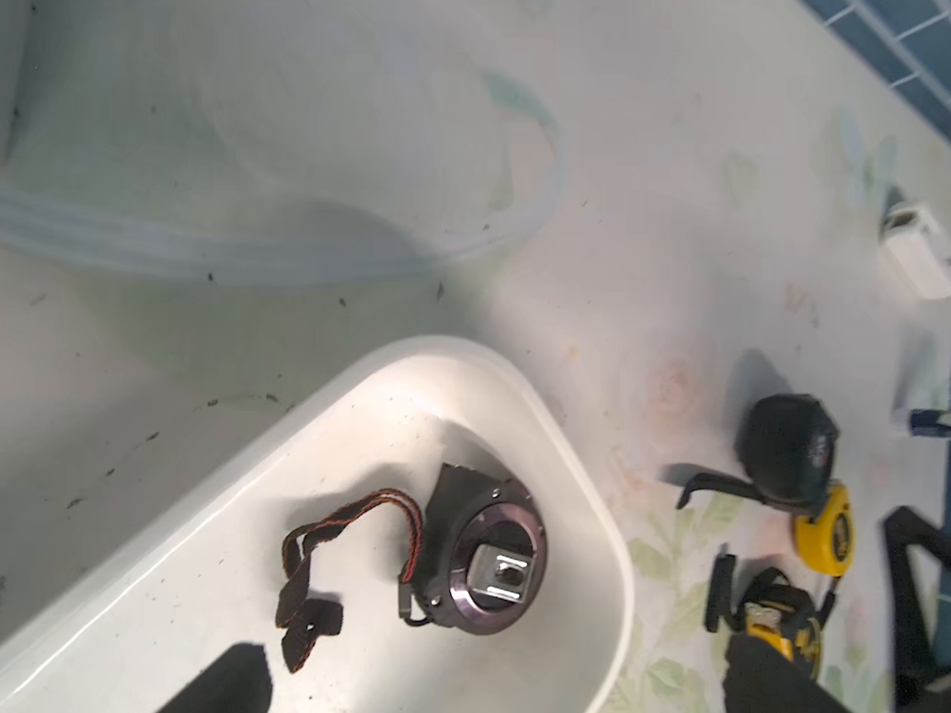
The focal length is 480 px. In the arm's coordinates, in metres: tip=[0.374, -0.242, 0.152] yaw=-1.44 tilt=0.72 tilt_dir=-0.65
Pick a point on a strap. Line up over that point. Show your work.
Strap: at (294, 596)
Spot straight below the gripper: (339, 507)
Gap right in the image ≈ -0.019 m
Gap up in the image ≈ -0.027 m
Image right, in the arm's axes = (cos(yaw), sin(yaw)) = (cos(-1.44), sin(-1.44)) = (0.130, -0.991)
Image up, in the arm's axes = (-sin(yaw), cos(yaw)) = (0.991, 0.130)
Move = gap right × image right + gap up × image up = -0.019 × (0.130, -0.991) + (-0.027) × (0.991, 0.130) = (-0.029, 0.015) m
Target = tip + move = (0.374, -0.242) + (-0.029, 0.015) = (0.345, -0.227) m
Distance to move = √((-0.029)² + 0.015²) = 0.033 m
Lined up to begin with (within 0.02 m)? 0.033 ≥ 0.02, so no
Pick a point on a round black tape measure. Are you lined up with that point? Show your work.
Round black tape measure: at (481, 554)
Spot straight below the gripper: (339, 507)
Gap right in the image ≈ 0.054 m
Gap up in the image ≈ -0.020 m
Image right, in the arm's axes = (cos(yaw), sin(yaw)) = (cos(-1.44), sin(-1.44)) = (0.130, -0.991)
Image up, in the arm's axes = (-sin(yaw), cos(yaw)) = (0.991, 0.130)
Move = gap right × image right + gap up × image up = 0.054 × (0.130, -0.991) + (-0.020) × (0.991, 0.130) = (-0.013, -0.056) m
Target = tip + move = (0.374, -0.242) + (-0.013, -0.056) = (0.361, -0.298) m
Distance to move = √((-0.013)² + (-0.056)²) = 0.057 m
Lined up (within 0.02 m)? 0.057 ≥ 0.02, so no
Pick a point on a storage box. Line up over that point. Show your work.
Storage box: at (603, 530)
Spot straight below the gripper: (339, 507)
Gap right in the image ≈ 0.095 m
Gap up in the image ≈ -0.009 m
Image right, in the arm's axes = (cos(yaw), sin(yaw)) = (cos(-1.44), sin(-1.44)) = (0.130, -0.991)
Image up, in the arm's axes = (-sin(yaw), cos(yaw)) = (0.991, 0.130)
Move = gap right × image right + gap up × image up = 0.095 × (0.130, -0.991) + (-0.009) × (0.991, 0.130) = (0.003, -0.095) m
Target = tip + move = (0.374, -0.242) + (0.003, -0.095) = (0.377, -0.337) m
Distance to move = √(0.003² + (-0.095)²) = 0.095 m
Lined up to begin with (within 0.02 m)? 0.095 ≥ 0.02, so no
